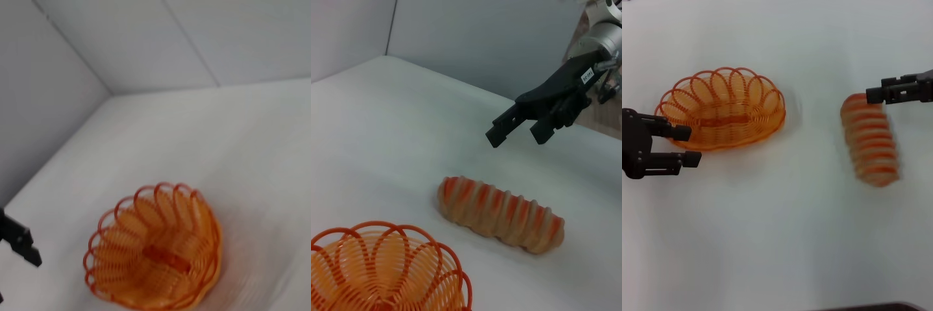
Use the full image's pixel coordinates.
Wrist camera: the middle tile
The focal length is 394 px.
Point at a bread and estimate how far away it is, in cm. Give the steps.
Position in the image: (501, 214)
Edges: (437, 192), (563, 237)
Size in the image = sqrt((563 - 437)^2 + (237 - 192)^2) = 134 px
True size ≈ 13.7 cm
Depth = focal length * true size / size in the image = 394 * 13.7 / 134 = 40.3 cm
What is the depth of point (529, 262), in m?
0.397
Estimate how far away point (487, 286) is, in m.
0.354
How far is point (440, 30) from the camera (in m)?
0.803
